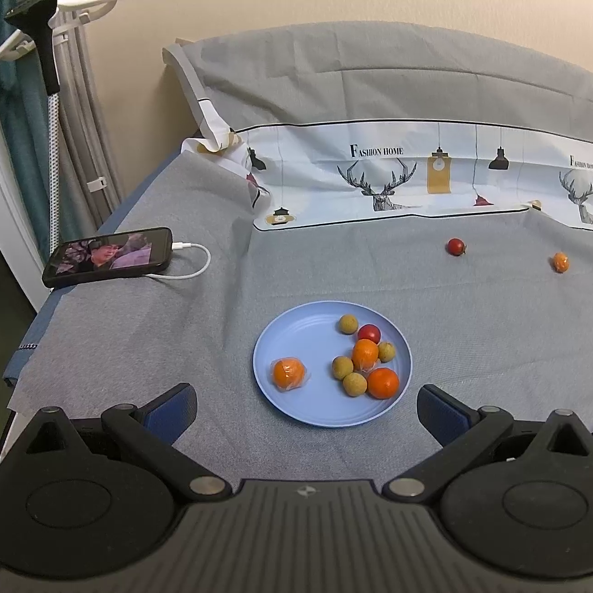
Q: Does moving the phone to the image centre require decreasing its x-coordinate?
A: no
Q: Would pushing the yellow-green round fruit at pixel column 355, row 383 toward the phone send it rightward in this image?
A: no
